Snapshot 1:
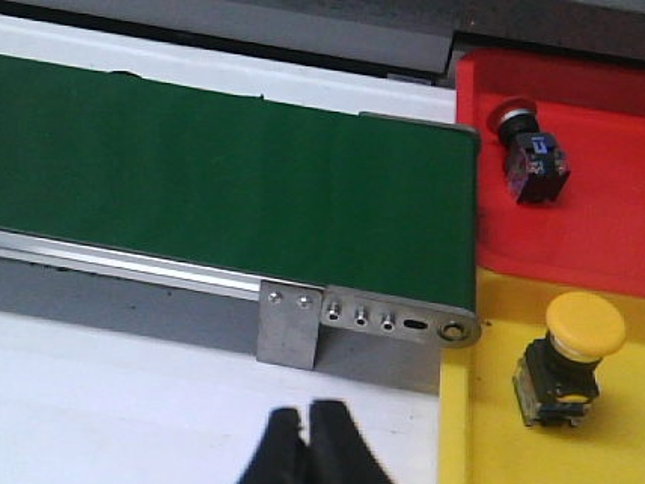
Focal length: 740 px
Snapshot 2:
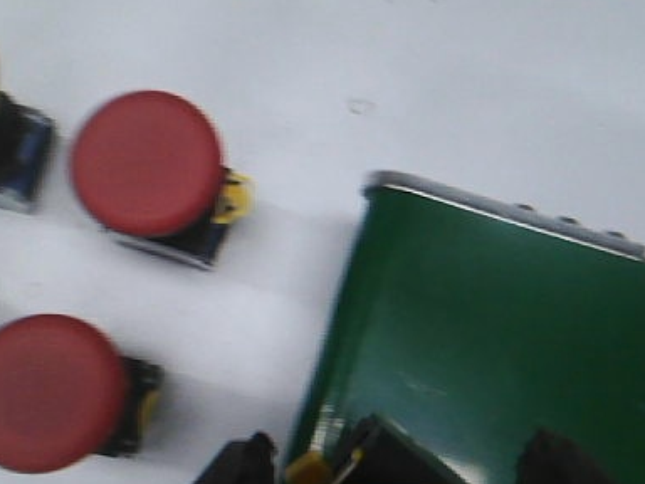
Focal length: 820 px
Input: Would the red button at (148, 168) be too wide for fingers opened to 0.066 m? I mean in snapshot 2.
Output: no
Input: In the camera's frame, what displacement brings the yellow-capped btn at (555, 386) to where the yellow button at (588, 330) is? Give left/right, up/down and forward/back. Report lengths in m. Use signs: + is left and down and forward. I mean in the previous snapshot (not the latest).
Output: -0.008, -0.030, -0.022
